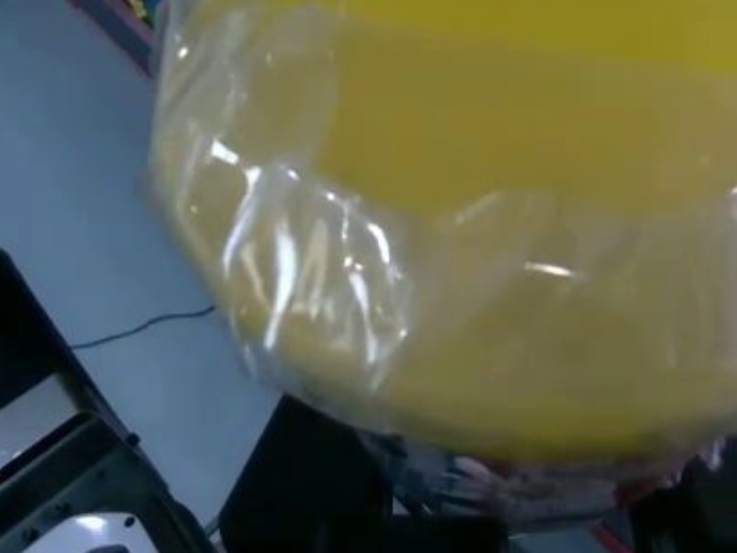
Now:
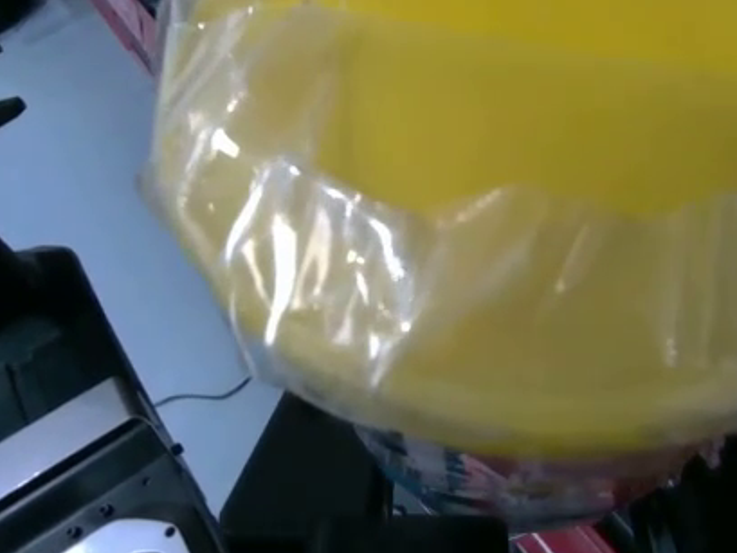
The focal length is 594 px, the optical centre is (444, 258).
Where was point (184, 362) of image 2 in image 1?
[161, 288]
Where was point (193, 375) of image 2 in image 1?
[171, 298]
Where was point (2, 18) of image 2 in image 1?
out of view
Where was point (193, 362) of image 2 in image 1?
[169, 287]
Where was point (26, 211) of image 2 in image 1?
out of view
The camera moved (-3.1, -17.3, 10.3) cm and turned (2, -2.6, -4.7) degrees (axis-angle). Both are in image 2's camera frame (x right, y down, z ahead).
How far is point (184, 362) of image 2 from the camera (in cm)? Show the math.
Match in image 1: (161, 288)
Lens distortion: small
Corrected for the turn = (161, 288) rotated by (-2, 2.6, 4.7) degrees = (191, 286)
Shift in y = 286 - 362 = -76 px
Pixels from centre = 286 - 258 = 28 px
Depth = (focal length · move down - pixels from centre · move ahead) / shift = (594 · (-17.3) - 28 · 10.3) / (-76) = (-10276.2 - 288.4) / (-76) = -10564.6 / (-76) = 139.0 cm
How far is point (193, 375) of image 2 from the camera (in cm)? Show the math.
Match in image 1: (171, 298)
Lens distortion: small
Corrected for the turn = (171, 298) rotated by (-2, 2.6, 4.7) degrees = (199, 297)
Shift in y = 297 - 375 = -78 px
Pixels from centre = 297 - 258 = 39 px
Depth = (focal length · move down - pixels from centre · move ahead) / shift = (594 · (-17.3) - 39 · 10.3) / (-78) = (-10276.2 - 401.7) / (-78) = -10677.9 / (-78) = 136.9 cm
